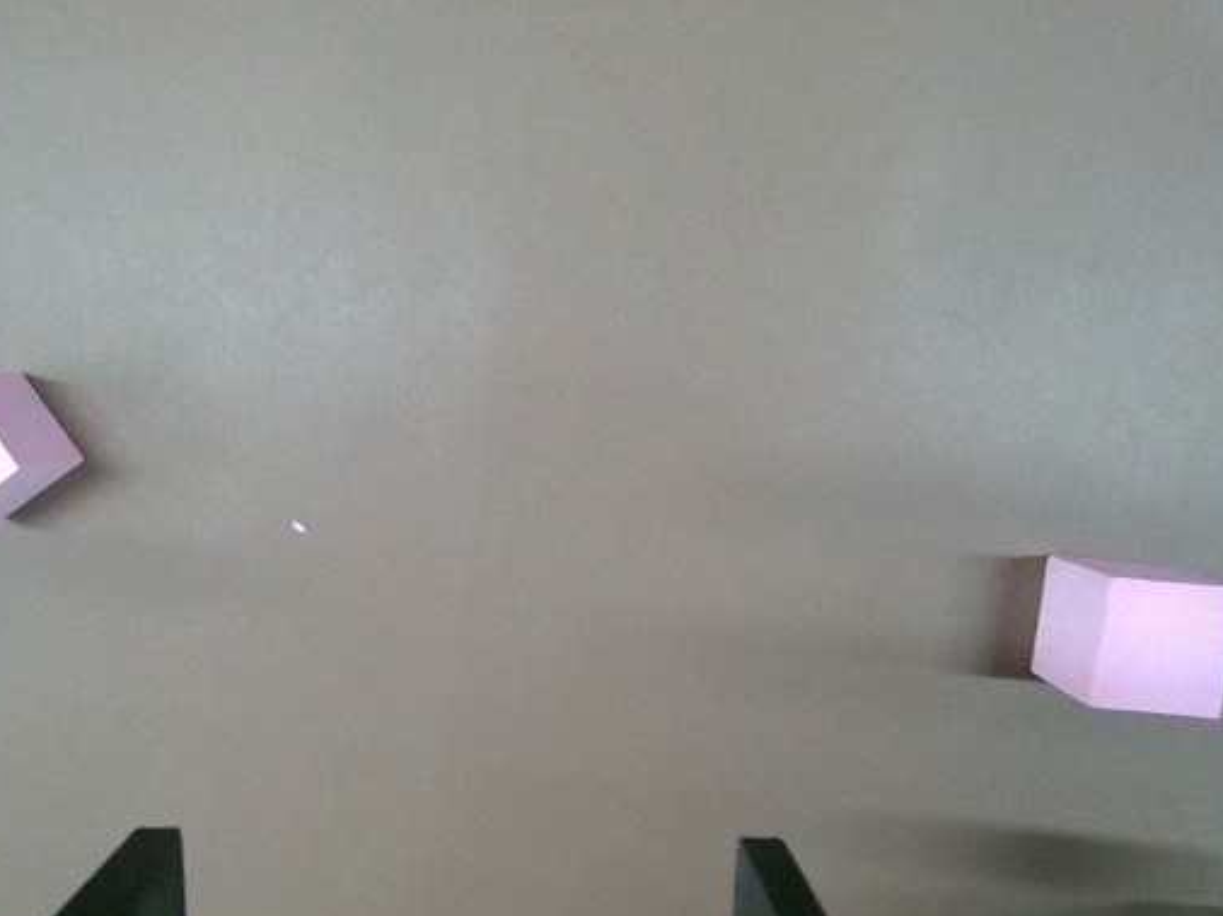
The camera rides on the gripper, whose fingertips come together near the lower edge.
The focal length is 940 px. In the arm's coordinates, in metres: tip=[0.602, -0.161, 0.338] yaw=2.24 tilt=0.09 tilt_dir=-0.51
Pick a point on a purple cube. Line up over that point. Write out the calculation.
Purple cube: pixel (1132, 639)
Spot straight below the gripper: (552, 568)
Offset right in the image ≈ 0.268 m
Offset up in the image ≈ -0.025 m
Image right, in the arm's axes = (cos(yaw), sin(yaw)) = (cos(2.24), sin(2.24)) = (-0.620, 0.784)
Image up, in the arm's axes = (-sin(yaw), cos(yaw)) = (-0.784, -0.620)
Move = offset right * image right + offset up * image up = 0.268 * (-0.620, 0.784) + (-0.025) * (-0.784, -0.620) = (-0.147, 0.226) m
New position = tip + move = (0.602, -0.161) + (-0.147, 0.226) = (0.455, 0.065) m
Distance to move = sqrt((-0.147)^2 + 0.226^2) = 0.270 m
Lined up before moving (within 0.02 m)? 0.270 >= 0.02, so no
